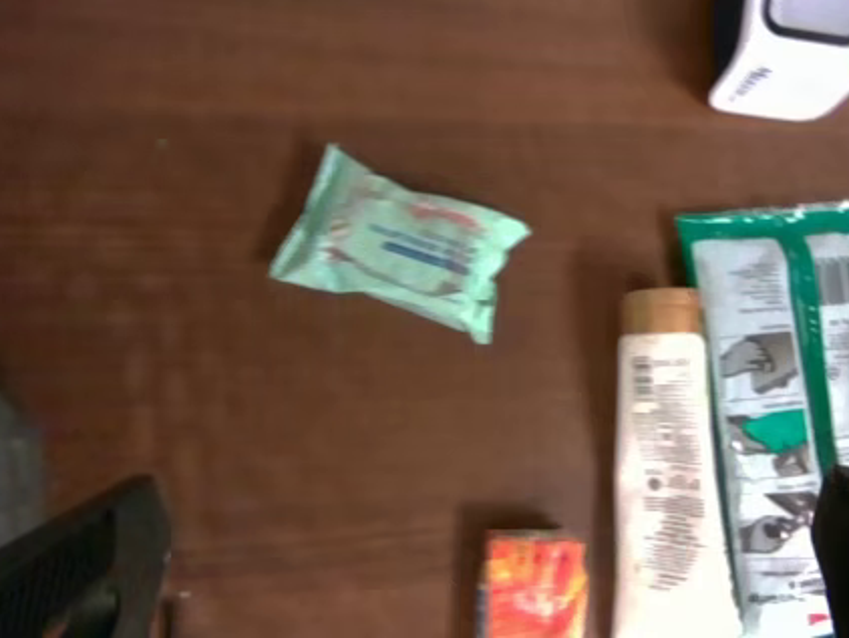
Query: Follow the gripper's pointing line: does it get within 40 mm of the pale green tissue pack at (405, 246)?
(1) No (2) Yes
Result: 1
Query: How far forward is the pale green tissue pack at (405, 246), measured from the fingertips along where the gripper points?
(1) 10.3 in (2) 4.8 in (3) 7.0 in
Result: 1
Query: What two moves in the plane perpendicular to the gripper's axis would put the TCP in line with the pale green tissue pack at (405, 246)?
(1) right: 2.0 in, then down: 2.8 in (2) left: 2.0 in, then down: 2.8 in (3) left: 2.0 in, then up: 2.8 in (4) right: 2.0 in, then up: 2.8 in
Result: 2
